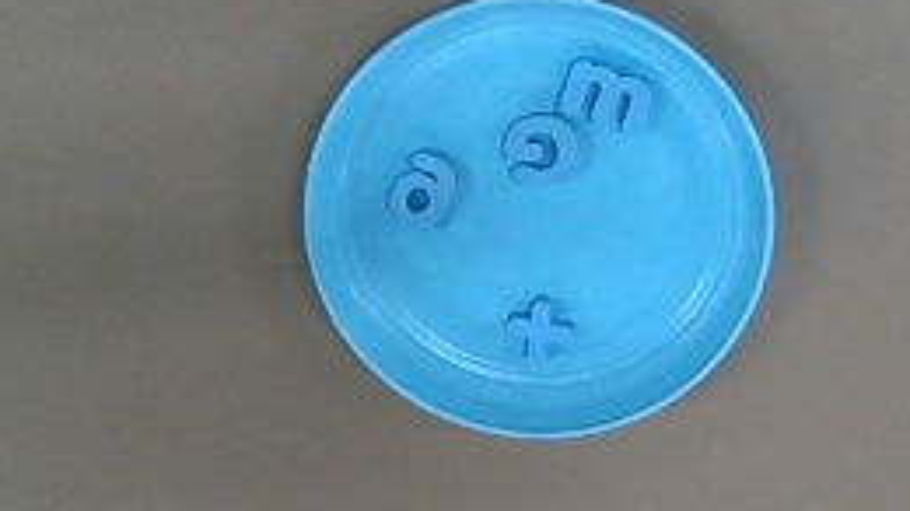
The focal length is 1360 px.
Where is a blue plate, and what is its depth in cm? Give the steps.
Position in the image: (540, 201)
Edge pixels: (306, 215), (771, 215)
Size in pixels = 771 − 306 = 465 px
Real size ≈ 19.6 cm
Distance = focal length × real size ÷ size in pixels = 1360 × 19.6 ÷ 465 = 57.3 cm
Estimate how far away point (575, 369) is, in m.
0.607
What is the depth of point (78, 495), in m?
0.631
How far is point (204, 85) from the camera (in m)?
0.576
